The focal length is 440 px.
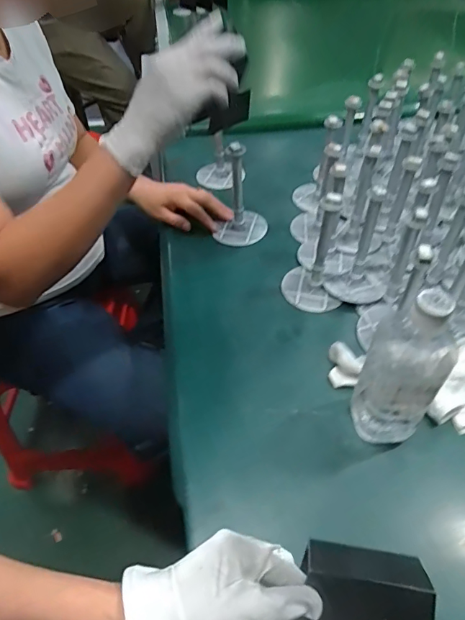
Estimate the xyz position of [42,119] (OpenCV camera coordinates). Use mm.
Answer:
(-284, -286, 661)

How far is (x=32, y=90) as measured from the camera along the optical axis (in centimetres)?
65.5

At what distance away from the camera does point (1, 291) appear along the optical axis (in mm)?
544

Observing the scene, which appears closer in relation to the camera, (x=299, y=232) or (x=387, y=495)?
(x=387, y=495)

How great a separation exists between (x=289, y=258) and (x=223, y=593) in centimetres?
48.9

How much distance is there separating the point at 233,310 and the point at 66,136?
0.39 meters

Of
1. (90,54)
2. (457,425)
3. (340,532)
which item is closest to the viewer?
(340,532)

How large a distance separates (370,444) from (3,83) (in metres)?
0.67

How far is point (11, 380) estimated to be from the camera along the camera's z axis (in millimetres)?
798

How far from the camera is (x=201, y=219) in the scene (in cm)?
73.7

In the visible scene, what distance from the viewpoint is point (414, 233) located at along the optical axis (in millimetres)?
536

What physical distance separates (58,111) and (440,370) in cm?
66.6

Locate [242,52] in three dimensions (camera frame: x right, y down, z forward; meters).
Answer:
(0.011, -0.301, 0.513)

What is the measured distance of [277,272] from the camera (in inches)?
26.59

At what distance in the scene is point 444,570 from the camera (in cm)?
40.5

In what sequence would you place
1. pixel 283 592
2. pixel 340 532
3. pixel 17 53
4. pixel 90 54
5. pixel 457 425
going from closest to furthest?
pixel 283 592 → pixel 340 532 → pixel 457 425 → pixel 17 53 → pixel 90 54

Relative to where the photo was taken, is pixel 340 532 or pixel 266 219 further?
pixel 266 219

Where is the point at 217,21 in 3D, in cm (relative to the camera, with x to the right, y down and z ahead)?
(-1.7, -33.9, 51.9)

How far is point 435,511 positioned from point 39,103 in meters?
0.75

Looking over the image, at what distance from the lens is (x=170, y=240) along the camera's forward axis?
29.83 inches

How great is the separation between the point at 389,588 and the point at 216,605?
133 mm

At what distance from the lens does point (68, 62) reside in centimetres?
165.9

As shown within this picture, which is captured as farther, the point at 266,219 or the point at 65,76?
the point at 65,76
